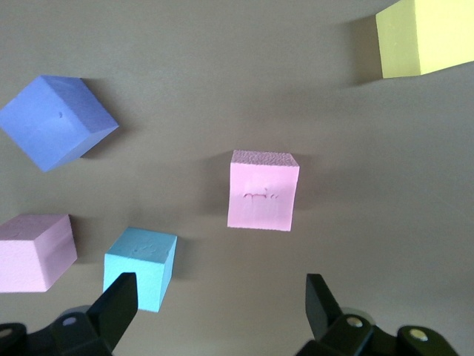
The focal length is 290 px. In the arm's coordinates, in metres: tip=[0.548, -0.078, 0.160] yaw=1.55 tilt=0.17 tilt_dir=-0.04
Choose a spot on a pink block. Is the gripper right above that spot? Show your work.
Pink block: at (37, 242)
Where the gripper would land: (228, 217)
Offset right in the picture ~ -0.190 m
Offset up in the picture ~ -0.025 m
Picture right, in the arm's axes = (cos(yaw), sin(yaw)) = (cos(1.55), sin(1.55)) = (0.021, 1.000)
Picture up, in the arm's axes = (-sin(yaw), cos(yaw)) = (-1.000, 0.021)
Move = offset right * picture right + offset up * picture up = -0.190 * (0.021, 1.000) + (-0.025) * (-1.000, 0.021) = (0.021, -0.191) m
New position = tip + move = (0.548, -0.078) + (0.021, -0.191) = (0.569, -0.269) m
Distance to move = sqrt(0.021**2 + (-0.191)**2) = 0.192 m
Lined up (within 0.02 m)? 0.192 >= 0.02, so no
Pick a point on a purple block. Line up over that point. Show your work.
Purple block: at (56, 120)
Where the gripper would land: (228, 217)
Offset right in the picture ~ -0.145 m
Offset up in the picture ~ 0.092 m
Picture right, in the arm's axes = (cos(yaw), sin(yaw)) = (cos(1.55), sin(1.55)) = (0.021, 1.000)
Picture up, in the arm's axes = (-sin(yaw), cos(yaw)) = (-1.000, 0.021)
Move = offset right * picture right + offset up * picture up = -0.145 * (0.021, 1.000) + 0.092 * (-1.000, 0.021) = (-0.095, -0.143) m
New position = tip + move = (0.548, -0.078) + (-0.095, -0.143) = (0.453, -0.221) m
Distance to move = sqrt((-0.095)**2 + (-0.143)**2) = 0.172 m
Lined up before the move (within 0.02 m)? 0.172 >= 0.02, so no
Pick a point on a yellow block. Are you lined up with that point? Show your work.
Yellow block: at (425, 35)
Where the gripper would land: (228, 217)
Offset right in the picture ~ 0.156 m
Offset up in the picture ~ 0.152 m
Picture right, in the arm's axes = (cos(yaw), sin(yaw)) = (cos(1.55), sin(1.55)) = (0.021, 1.000)
Picture up, in the arm's axes = (-sin(yaw), cos(yaw)) = (-1.000, 0.021)
Move = offset right * picture right + offset up * picture up = 0.156 * (0.021, 1.000) + 0.152 * (-1.000, 0.021) = (-0.149, 0.159) m
New position = tip + move = (0.548, -0.078) + (-0.149, 0.159) = (0.399, 0.081) m
Distance to move = sqrt((-0.149)**2 + 0.159**2) = 0.218 m
Lined up (within 0.02 m)? 0.218 >= 0.02, so no
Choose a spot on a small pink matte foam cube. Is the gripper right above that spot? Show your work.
Small pink matte foam cube: at (264, 177)
Where the gripper would land: (228, 217)
Offset right in the picture ~ 0.032 m
Offset up in the picture ~ 0.039 m
Picture right, in the arm's axes = (cos(yaw), sin(yaw)) = (cos(1.55), sin(1.55)) = (0.021, 1.000)
Picture up, in the arm's axes = (-sin(yaw), cos(yaw)) = (-1.000, 0.021)
Move = offset right * picture right + offset up * picture up = 0.032 * (0.021, 1.000) + 0.039 * (-1.000, 0.021) = (-0.038, 0.033) m
New position = tip + move = (0.548, -0.078) + (-0.038, 0.033) = (0.510, -0.045) m
Distance to move = sqrt((-0.038)**2 + 0.033**2) = 0.050 m
Lined up (within 0.02 m)? 0.050 >= 0.02, so no
